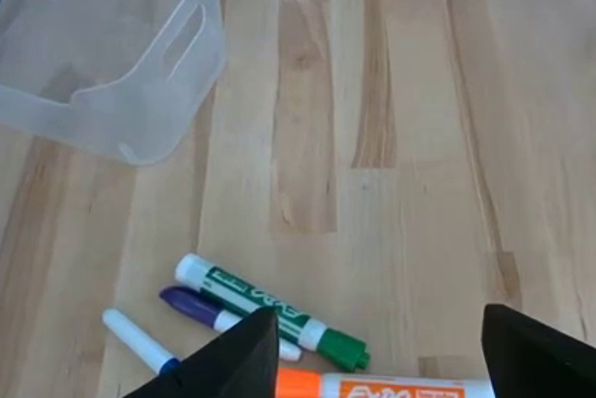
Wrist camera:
With pixel x growing to the right, is the x of the orange-capped white-barrelled marker near (455, 397) minus the x of the green-capped white marker near (197, 274) negative or positive?
Answer: Positive.
A person stands in front of the camera, facing it. Which of their hands, right or left, is farther from the orange-capped white-barrelled marker near (455, 397)?
Answer: Right.
If the left half of the photo were blacked out, could you still see the green-capped white marker near (197, 274)?
Answer: No.
Would a line sliding down from the top of the photo reach the orange-capped white-barrelled marker near (455, 397) before the green-capped white marker near (197, 274)?
Answer: No.
